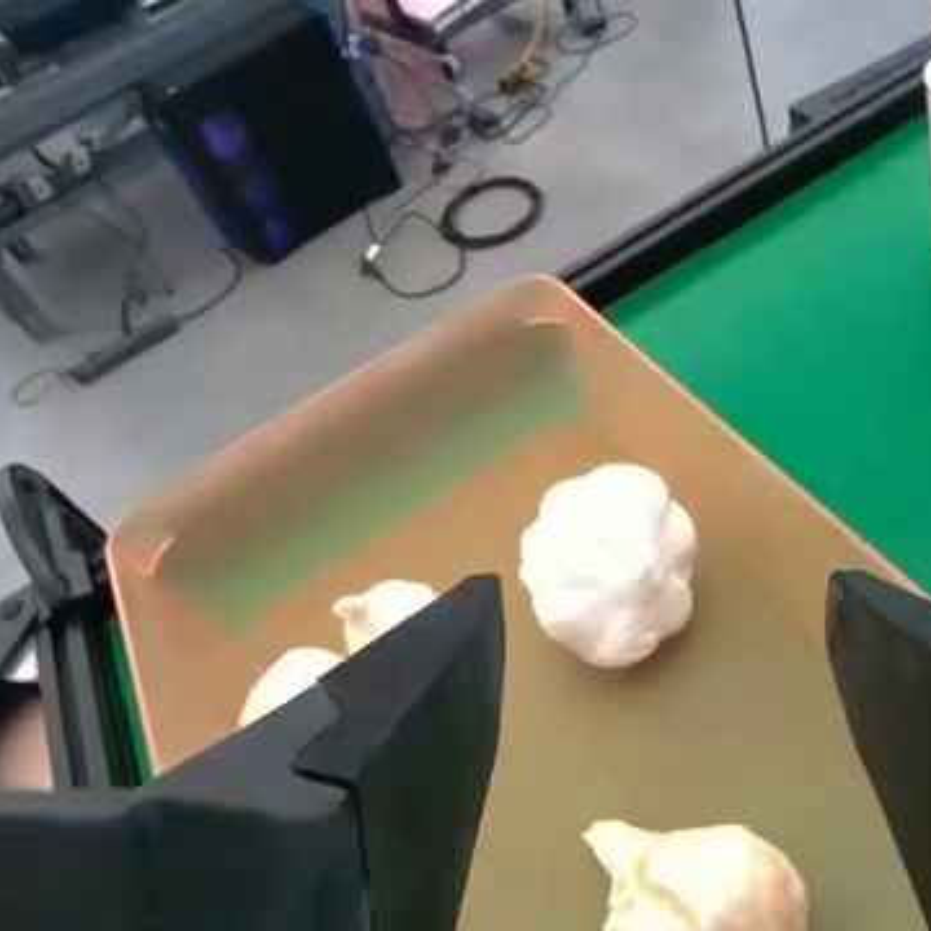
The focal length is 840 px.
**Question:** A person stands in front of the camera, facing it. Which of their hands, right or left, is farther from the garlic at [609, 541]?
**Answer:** Right.

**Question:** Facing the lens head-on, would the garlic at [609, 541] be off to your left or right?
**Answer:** Left.

